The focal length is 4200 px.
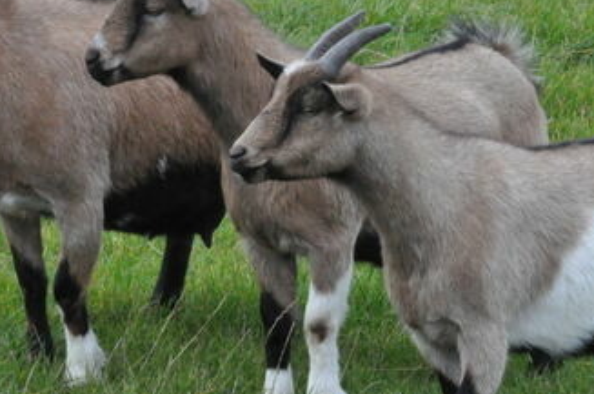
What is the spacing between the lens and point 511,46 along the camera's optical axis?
16986mm

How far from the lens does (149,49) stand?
14.3 m

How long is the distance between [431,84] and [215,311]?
1.53 m

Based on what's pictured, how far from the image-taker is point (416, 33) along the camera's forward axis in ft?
71.8

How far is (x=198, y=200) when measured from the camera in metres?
16.2

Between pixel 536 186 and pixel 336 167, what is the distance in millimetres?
752

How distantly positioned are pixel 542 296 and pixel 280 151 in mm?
1083

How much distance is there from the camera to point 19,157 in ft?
49.8

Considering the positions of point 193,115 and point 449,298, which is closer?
point 449,298

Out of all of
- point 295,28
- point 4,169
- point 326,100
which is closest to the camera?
point 326,100

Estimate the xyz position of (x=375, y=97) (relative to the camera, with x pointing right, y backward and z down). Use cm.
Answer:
(24, -1295, -31)

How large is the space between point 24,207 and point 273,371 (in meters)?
1.15

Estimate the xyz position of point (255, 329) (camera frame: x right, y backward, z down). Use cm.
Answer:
(-16, -1650, 52)

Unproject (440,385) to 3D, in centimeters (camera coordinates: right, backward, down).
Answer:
(48, -1405, 63)

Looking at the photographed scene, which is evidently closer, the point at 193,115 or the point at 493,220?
the point at 493,220

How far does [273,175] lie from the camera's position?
12.6 metres

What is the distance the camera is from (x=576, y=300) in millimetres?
13156

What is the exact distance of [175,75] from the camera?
14.8 meters

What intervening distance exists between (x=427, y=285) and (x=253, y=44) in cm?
229

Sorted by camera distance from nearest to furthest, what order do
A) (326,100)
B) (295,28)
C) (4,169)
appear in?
(326,100), (4,169), (295,28)

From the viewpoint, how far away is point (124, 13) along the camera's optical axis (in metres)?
14.3

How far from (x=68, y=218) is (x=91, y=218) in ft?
0.29

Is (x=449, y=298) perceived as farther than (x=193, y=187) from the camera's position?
No
